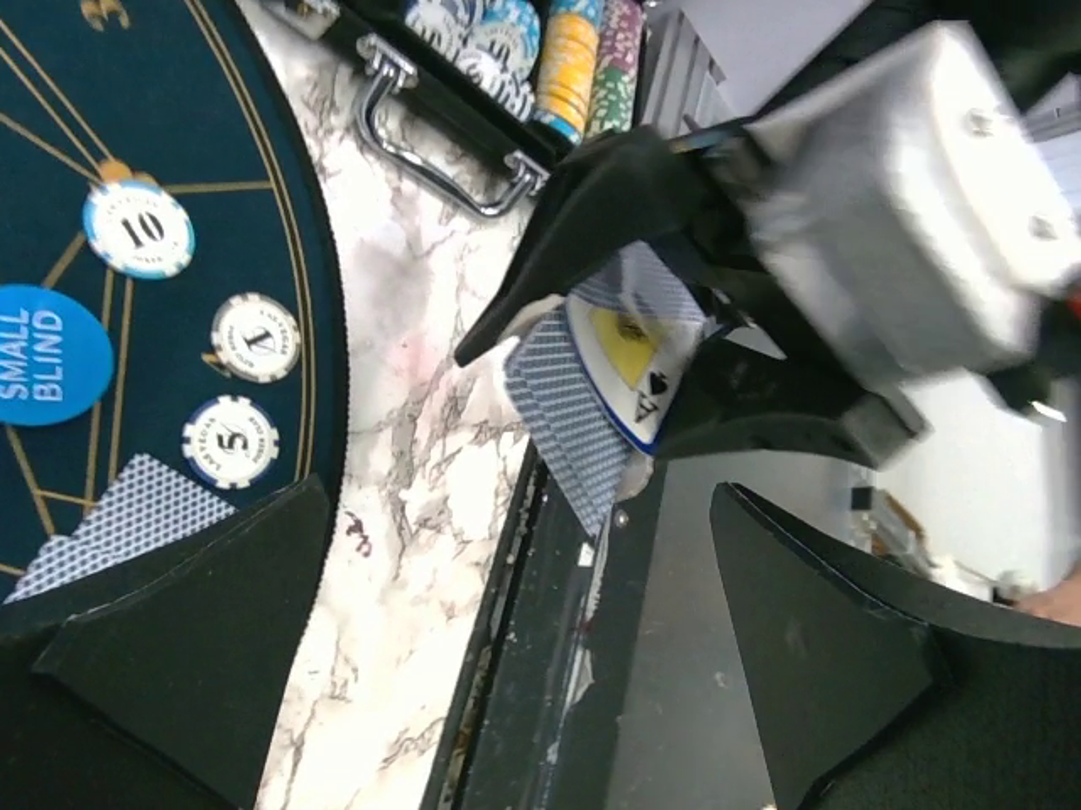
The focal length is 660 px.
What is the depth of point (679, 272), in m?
0.235
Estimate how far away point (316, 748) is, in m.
0.303
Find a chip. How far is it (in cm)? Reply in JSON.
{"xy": [137, 226], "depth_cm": 26.5}
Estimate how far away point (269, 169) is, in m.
0.312
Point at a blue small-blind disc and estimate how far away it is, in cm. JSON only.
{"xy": [54, 345], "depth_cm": 23.8}
